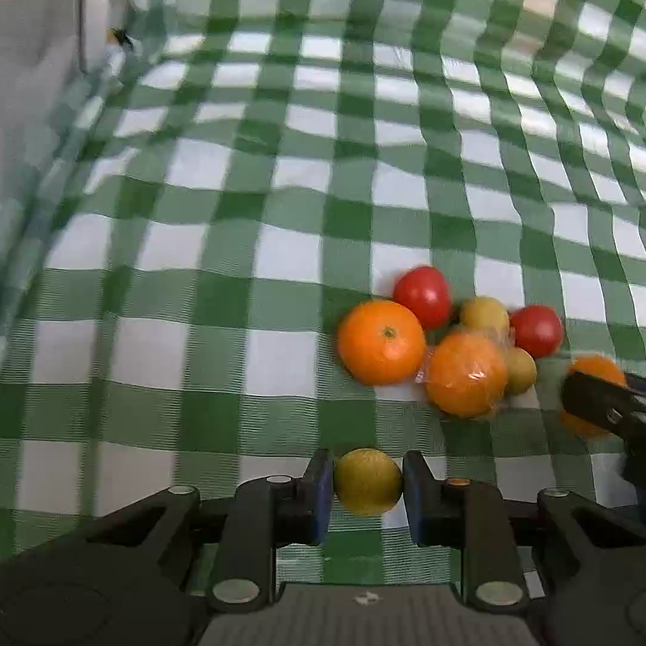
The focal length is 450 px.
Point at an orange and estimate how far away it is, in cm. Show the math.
Position in the image: (381, 343)
Edges: (337, 342), (425, 342)
Span in the image = 425 - 337 = 88 px
True span ≈ 3.9 cm
Depth = focal length × true span / span in the image = 450 × 3.9 / 88 = 19.9 cm
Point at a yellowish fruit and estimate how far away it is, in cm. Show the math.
Position in the image: (367, 478)
Edges: (368, 448), (368, 515)
Span in the image = 515 - 448 = 67 px
True span ≈ 2.1 cm
Depth = focal length × true span / span in the image = 450 × 2.1 / 67 = 14.1 cm
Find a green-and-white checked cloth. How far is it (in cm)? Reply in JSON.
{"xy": [618, 138], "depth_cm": 34.9}
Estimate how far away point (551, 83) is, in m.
0.364
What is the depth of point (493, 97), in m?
0.329
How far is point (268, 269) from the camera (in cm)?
21.8
